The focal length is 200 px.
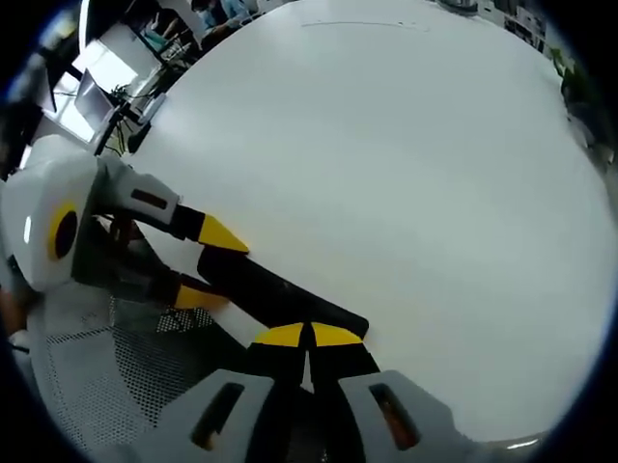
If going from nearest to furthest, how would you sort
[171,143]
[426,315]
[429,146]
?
1. [426,315]
2. [429,146]
3. [171,143]

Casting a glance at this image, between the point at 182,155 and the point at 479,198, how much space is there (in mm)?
371

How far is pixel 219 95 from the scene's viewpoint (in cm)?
27.8

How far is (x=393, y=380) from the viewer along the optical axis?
0.052 m

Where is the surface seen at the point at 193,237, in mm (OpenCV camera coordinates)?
(-76, 4, 121)

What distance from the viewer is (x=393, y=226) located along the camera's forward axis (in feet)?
0.462

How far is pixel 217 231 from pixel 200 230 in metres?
0.014

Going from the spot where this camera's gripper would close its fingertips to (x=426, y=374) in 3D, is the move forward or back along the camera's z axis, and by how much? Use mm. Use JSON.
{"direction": "back", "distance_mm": 25}

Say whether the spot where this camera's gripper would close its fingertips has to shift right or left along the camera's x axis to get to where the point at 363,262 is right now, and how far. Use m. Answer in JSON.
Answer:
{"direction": "right", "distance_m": 0.029}

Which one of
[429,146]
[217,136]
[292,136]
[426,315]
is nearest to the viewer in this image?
[426,315]

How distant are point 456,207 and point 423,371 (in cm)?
12.7

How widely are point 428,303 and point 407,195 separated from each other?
0.270ft

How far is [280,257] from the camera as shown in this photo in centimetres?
16.2

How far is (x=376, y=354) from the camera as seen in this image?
0.394ft

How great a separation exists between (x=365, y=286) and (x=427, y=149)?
5.08 inches

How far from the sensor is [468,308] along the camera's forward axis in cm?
10.6

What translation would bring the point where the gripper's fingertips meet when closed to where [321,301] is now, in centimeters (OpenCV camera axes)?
(-0.2, -0.7, 0.9)

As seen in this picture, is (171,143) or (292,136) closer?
(292,136)

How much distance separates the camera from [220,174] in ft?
0.694

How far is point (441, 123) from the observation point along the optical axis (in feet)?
0.479

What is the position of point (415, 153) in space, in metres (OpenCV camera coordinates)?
(0.093, -0.067, 0.148)

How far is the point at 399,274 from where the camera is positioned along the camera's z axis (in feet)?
0.429

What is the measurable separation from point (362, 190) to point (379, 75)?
168mm

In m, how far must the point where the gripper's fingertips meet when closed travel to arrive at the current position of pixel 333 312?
0.007

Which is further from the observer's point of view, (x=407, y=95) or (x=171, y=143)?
(x=171, y=143)

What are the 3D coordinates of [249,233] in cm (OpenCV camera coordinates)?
(-5.2, 0.1, 17.7)

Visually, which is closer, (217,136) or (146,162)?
(217,136)
